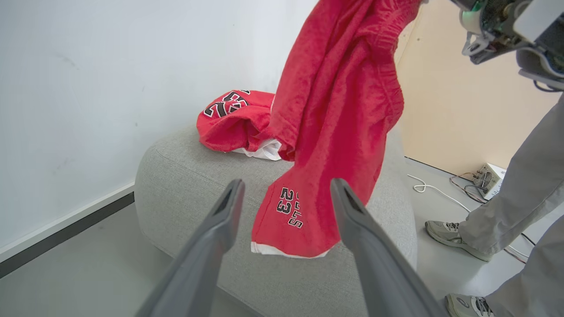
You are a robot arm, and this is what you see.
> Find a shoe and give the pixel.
444,233
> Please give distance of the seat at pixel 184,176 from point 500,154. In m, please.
1.747 m
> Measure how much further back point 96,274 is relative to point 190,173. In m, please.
0.105 m
